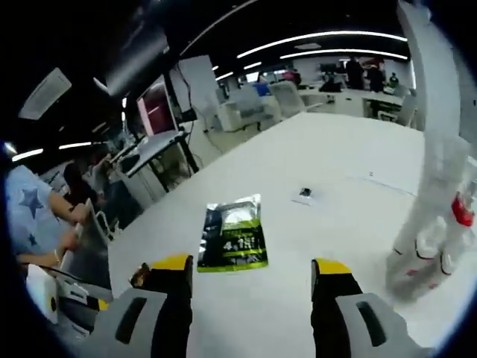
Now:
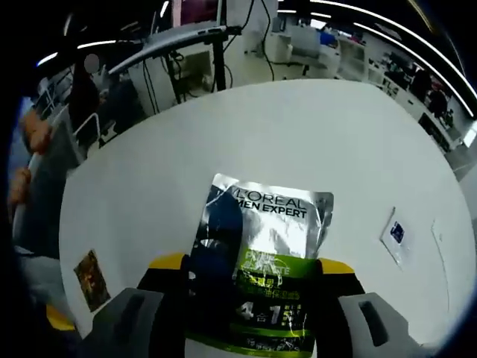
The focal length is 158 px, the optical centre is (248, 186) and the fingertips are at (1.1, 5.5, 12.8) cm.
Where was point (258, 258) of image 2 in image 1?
[230, 225]
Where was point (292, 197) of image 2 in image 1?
[240, 202]
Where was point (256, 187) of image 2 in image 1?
[225, 203]
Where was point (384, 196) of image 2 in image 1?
[297, 177]
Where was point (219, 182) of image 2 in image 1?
[210, 207]
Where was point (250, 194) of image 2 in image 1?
[223, 206]
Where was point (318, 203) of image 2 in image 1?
[253, 199]
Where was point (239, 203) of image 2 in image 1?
[220, 211]
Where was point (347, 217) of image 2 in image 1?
[273, 198]
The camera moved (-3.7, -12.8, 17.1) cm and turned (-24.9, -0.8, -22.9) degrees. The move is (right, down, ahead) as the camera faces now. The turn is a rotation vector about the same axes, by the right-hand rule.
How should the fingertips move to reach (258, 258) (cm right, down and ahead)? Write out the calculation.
In image 1: (230, 225)
Lens distortion: small
Corrected for the turn = (230, 225) rotated by (24.9, 0.8, 22.9) degrees = (232, 147)
Disparity in y = 147 - 258 = -111 px
Pixels from centre = 147 - 186 = -39 px
Depth = (focal length * move down - pixels from centre * move ahead) / disparity = (158 * (-12.8) - (-39) * 17.1) / (-111) = (-2022.4 - (-666.9)) / (-111) = -1355.5 / (-111) = 12.2 cm
Right of the camera ~ 0.8 cm
Down from the camera ~ 6.0 cm
Offset = (right, down, depth) - fingertips = (0.8, 6.0, 12.2) - (1.1, 5.5, 12.8) = (-0.3, 0.5, -0.6) cm
Between the fingers? yes
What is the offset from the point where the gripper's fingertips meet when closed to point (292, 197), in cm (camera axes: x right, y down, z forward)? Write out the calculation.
In image 1: (240, 202)
Lens distortion: small
Corrected for the turn = (240, 202) rotated by (24.9, 0.8, 22.9) degrees = (250, 129)
Disparity in y = 129 - 197 = -68 px
Pixels from centre = 129 - 186 = -57 px
Depth = (focal length * move down - pixels from centre * move ahead) / disparity = (158 * (-12.8) - (-57) * 17.1) / (-68) = (-2022.4 - (-974.7)) / (-68) = -1047.7 / (-68) = 15.4 cm
Right of the camera ~ 4.4 cm
Down from the camera ~ 1.0 cm
Offset = (right, down, depth) - fingertips = (4.4, 1.0, 15.4) - (1.1, 5.5, 12.8) = (3.3, -4.5, 2.6) cm
Between the fingers? no
